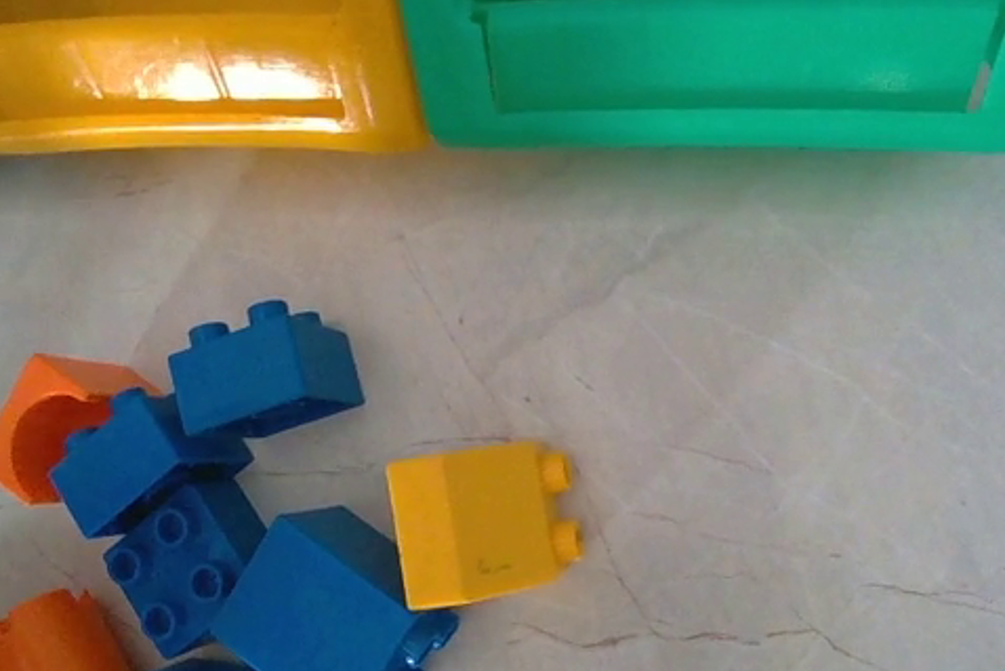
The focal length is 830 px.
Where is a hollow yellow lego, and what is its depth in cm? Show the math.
Location: (480, 531)
Edge pixels: (398, 537), (556, 512)
Span in pixels = sqrt((556 - 398)**2 + (537 - 512)**2) = 160 px
Real span ~ 3.6 cm
Distance from the camera = focal length * real span / span in pixels = 830 * 3.6 / 160 = 18.7 cm
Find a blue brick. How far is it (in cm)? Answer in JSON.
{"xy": [316, 615], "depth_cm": 17.7}
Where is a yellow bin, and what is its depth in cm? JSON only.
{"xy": [49, 32], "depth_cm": 17.6}
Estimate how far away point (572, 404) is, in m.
0.20
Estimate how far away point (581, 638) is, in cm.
19.5
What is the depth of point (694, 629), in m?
0.19
